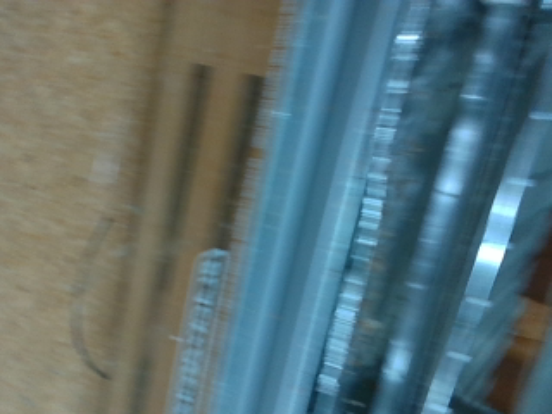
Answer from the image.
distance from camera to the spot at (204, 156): 18.9 cm
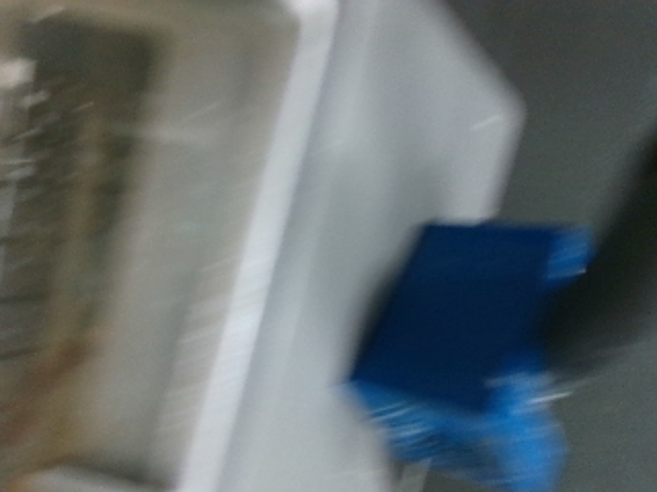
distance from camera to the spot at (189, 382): 10.7 cm
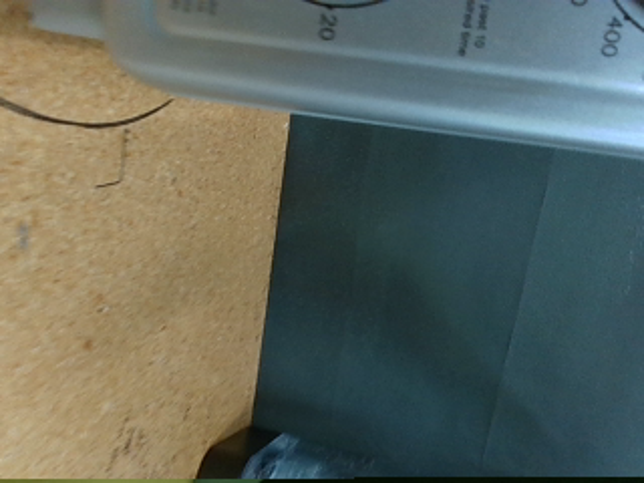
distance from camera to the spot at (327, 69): 10.8 cm
